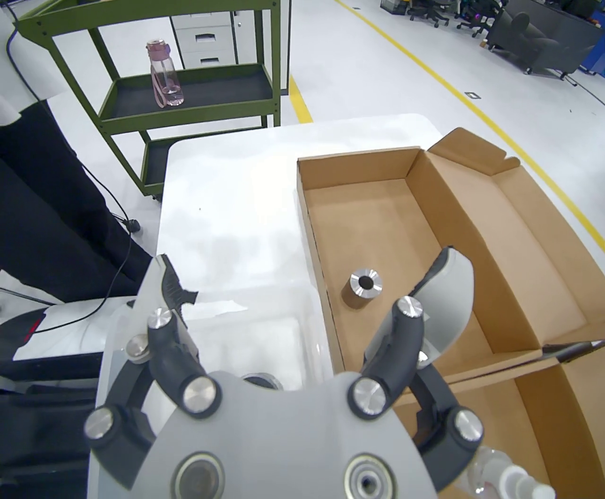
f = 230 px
Going by depth from the camera, is the metal cylinder at pixel [364, 286] the nearer one relative to the cardboard box at pixel [392, 218]? Answer yes or no.
Yes
How far into the scene is the point at [125, 55], counting from the camera? No need to be exact.
2.13 m
the depth at the point at [285, 81]? No need to be exact.
1.80 m
Of the point at [101, 19] and the point at [288, 123], which sits deeper in the scene?
The point at [288, 123]
Distance of the point at [56, 107] from camera < 3 m? Answer yes or no.
Yes
Depth estimate for the point at [87, 256], please. No need to be exact.
0.58 m
So how far away from us is the point at [364, 296] in this picture? No need to be exact.
0.26 m
